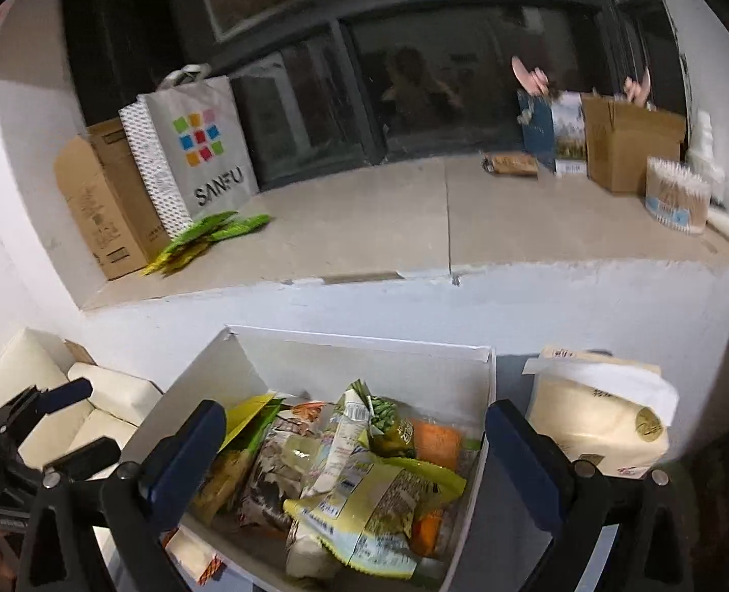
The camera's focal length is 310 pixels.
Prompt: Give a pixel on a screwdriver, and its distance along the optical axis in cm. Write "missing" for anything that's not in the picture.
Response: missing

Prompt: How far into the scene is the spot at pixel x=203, y=142, counting from the camera? Report lengths in cm. A rough figure will do. Answer in a sentence.
Response: The z-distance from the camera to the spot at pixel x=203, y=142 is 67 cm.

Prompt: Between the spot at pixel x=524, y=250 and the spot at pixel x=121, y=424, which is further from where the shot was taken? Answer in a sentence.
Response: Looking at the spot at pixel x=121, y=424 and the spot at pixel x=524, y=250, the one further back is the spot at pixel x=121, y=424.

